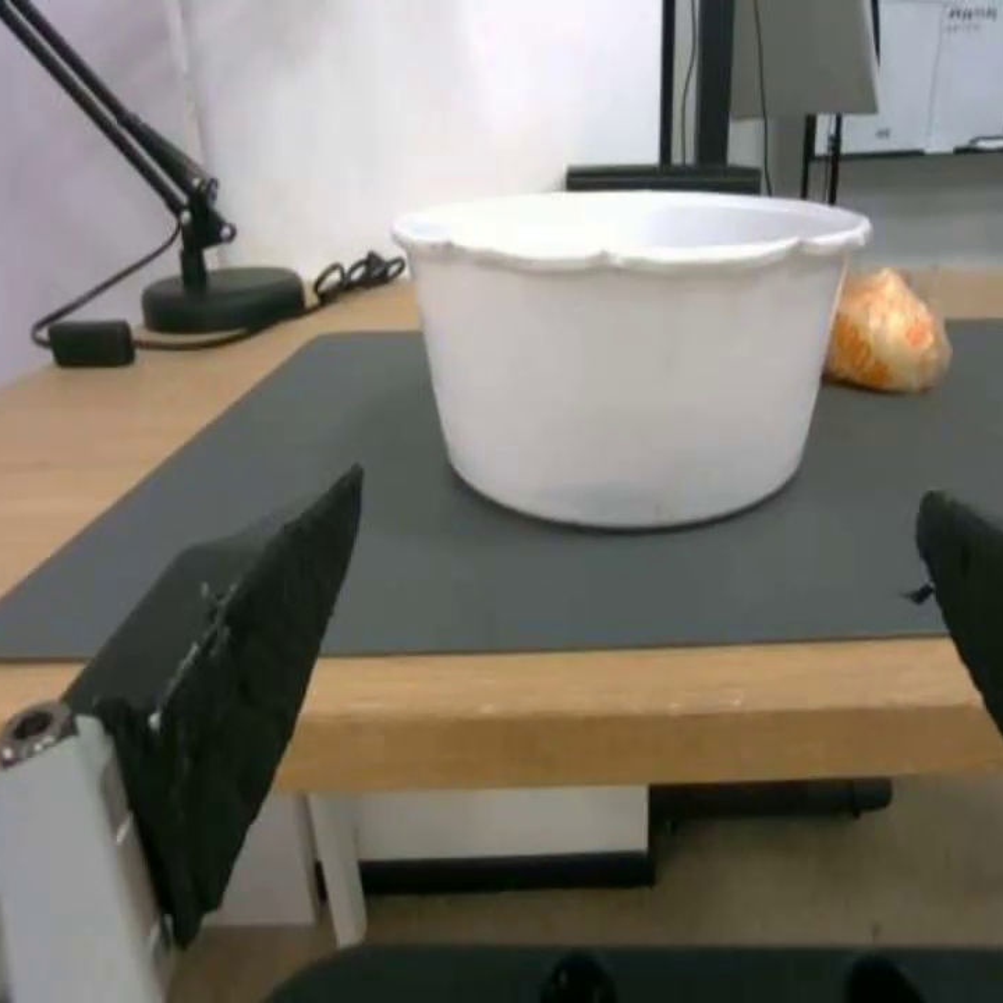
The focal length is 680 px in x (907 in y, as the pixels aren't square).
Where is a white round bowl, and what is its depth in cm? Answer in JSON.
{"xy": [631, 357], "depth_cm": 27.2}
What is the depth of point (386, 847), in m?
1.154
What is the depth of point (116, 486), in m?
0.368
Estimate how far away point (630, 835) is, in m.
1.164
